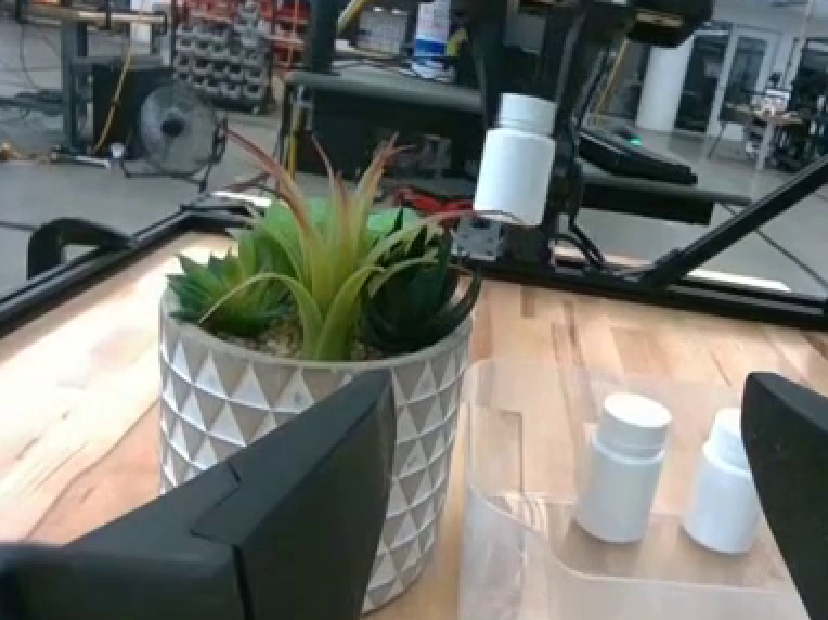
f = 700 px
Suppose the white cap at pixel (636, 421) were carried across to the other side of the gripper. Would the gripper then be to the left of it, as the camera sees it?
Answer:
no
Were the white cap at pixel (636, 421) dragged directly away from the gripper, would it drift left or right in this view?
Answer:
right
